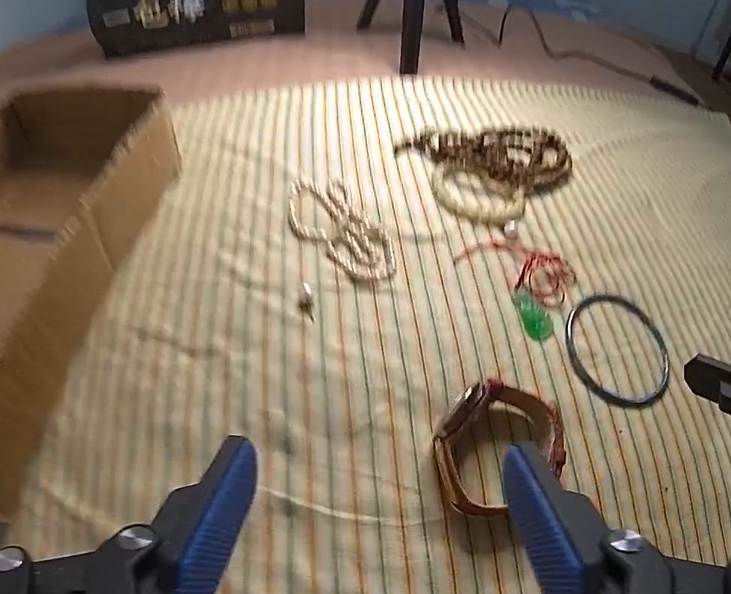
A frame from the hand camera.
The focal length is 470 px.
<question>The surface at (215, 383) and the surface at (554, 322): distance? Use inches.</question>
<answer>The Euclidean distance from the surface at (215, 383) to the surface at (554, 322) measures 6.7 in.</answer>
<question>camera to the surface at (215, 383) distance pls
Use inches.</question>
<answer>The camera is separated from the surface at (215, 383) by 8.2 in.</answer>
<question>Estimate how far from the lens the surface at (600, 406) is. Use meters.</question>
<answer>From the lens, the surface at (600, 406) is about 0.195 m away.</answer>
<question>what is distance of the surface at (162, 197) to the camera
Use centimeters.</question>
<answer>The surface at (162, 197) lies at roughly 28.7 cm from the camera.</answer>
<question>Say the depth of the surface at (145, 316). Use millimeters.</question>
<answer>From the lens, the surface at (145, 316) is about 232 mm away.</answer>
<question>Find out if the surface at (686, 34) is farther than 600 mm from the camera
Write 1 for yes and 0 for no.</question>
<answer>1</answer>
